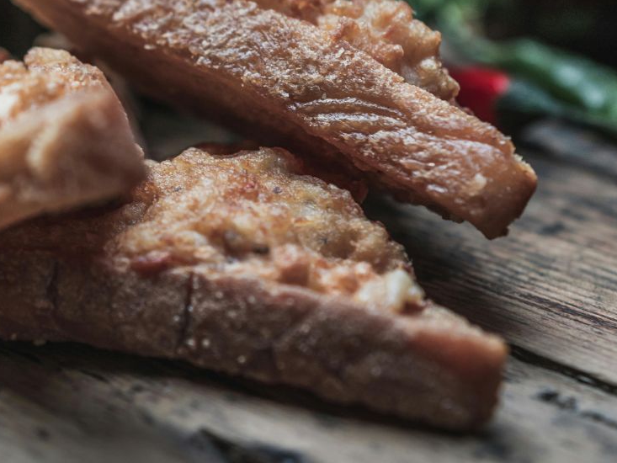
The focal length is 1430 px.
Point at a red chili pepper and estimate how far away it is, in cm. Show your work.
Position in the image: (481, 89)
Opposite edges: (464, 67), (496, 123)
Apparent span = sqrt((496 - 464)^2 + (123 - 67)^2) = 64 px
Real span ≈ 1.1 cm
Distance = focal length * real span / apparent span = 1430 * 1.1 / 64 = 24.6 cm
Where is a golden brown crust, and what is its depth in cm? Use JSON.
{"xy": [208, 290], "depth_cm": 16.9}
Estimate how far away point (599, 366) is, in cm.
17.4
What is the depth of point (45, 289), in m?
0.175
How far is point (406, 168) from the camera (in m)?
0.177
